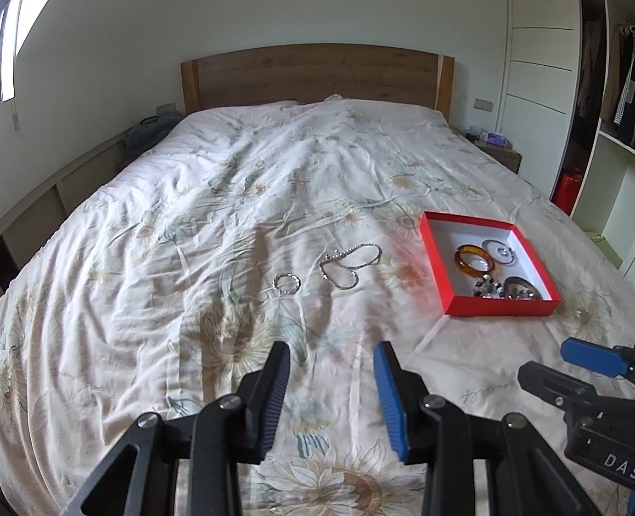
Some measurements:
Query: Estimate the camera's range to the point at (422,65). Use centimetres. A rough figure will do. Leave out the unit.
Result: 150
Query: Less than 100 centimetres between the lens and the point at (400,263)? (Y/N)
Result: Y
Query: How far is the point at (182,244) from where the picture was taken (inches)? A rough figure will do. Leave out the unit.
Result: 18
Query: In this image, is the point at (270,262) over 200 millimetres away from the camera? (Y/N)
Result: Y
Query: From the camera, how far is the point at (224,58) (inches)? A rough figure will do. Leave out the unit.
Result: 58
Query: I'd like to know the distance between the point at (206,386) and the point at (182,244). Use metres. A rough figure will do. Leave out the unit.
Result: 0.29
